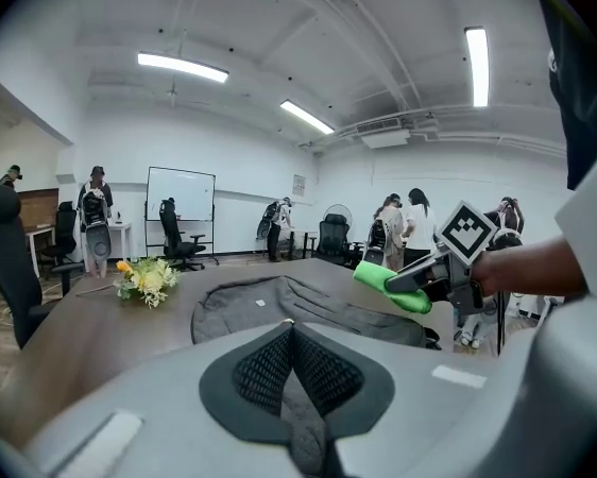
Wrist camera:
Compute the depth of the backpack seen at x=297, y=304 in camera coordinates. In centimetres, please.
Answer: About 37.0 centimetres.
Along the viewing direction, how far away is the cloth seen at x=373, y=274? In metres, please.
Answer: About 0.277 metres.
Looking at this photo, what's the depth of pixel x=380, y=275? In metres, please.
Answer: That's 0.273 metres.
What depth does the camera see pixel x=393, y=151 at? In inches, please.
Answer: Somewhere near 121.7 inches.
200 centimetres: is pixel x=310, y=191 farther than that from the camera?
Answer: yes
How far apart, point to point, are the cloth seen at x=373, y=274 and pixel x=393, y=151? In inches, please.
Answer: The distance is about 157.7 inches.
